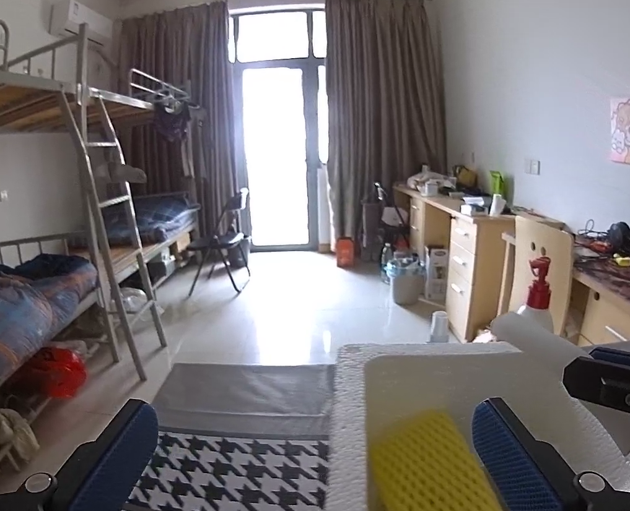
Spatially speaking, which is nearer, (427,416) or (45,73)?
(427,416)

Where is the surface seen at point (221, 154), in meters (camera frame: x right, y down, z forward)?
(-0.906, -0.993, 3.569)

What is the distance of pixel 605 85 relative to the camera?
1.266m

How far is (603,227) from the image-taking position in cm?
143.1

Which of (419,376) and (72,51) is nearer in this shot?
(419,376)

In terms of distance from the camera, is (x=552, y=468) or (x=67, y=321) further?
(x=67, y=321)

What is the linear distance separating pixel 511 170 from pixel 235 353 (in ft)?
7.028

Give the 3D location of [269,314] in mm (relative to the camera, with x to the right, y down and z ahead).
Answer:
(-305, 397, 2539)

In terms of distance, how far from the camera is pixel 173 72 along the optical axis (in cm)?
337.2

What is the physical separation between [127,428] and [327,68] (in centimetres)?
386.5

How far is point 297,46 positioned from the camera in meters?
3.544

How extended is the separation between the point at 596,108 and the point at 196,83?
3.391 meters

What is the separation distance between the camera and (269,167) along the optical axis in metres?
3.834

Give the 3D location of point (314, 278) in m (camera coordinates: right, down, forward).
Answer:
(-0.005, 0.195, 3.209)

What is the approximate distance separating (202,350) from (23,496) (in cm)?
213.7

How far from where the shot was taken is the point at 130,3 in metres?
3.155

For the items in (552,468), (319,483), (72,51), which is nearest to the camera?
(552,468)

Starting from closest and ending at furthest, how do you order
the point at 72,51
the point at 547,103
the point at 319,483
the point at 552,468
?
the point at 552,468 < the point at 319,483 < the point at 547,103 < the point at 72,51

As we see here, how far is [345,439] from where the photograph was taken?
0.561 ft

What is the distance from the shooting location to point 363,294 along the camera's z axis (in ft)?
9.309

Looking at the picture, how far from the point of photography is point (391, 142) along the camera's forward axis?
362.9 cm

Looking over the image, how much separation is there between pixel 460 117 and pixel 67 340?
11.545 ft

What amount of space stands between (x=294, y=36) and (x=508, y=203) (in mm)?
2701
